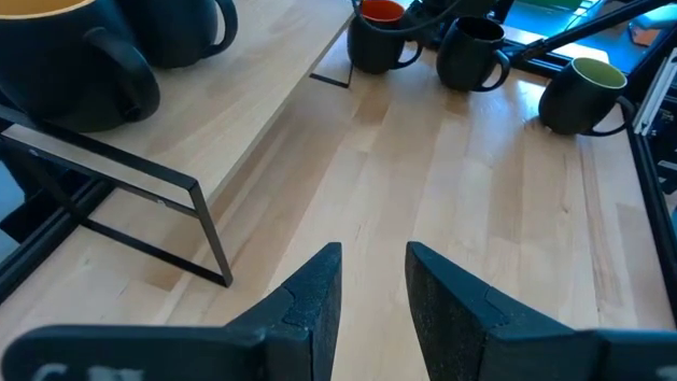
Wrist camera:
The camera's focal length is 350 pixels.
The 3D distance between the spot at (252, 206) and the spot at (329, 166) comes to 126 mm.
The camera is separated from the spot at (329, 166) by 508 mm.
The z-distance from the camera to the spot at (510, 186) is 522 mm.
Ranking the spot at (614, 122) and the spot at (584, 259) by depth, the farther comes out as the spot at (614, 122).
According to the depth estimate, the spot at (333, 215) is 456 mm from the camera.
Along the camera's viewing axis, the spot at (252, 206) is 453 mm out.
